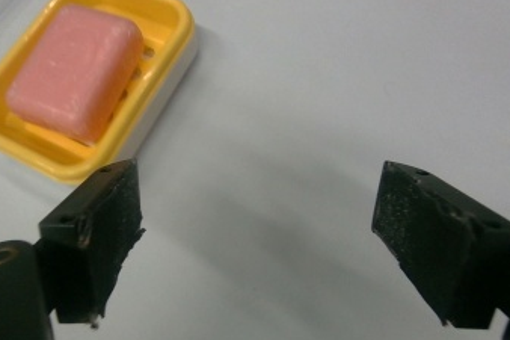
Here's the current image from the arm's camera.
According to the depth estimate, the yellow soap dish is 188 millimeters from the camera.
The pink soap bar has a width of 57 millimeters.
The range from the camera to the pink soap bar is 178 millimeters.
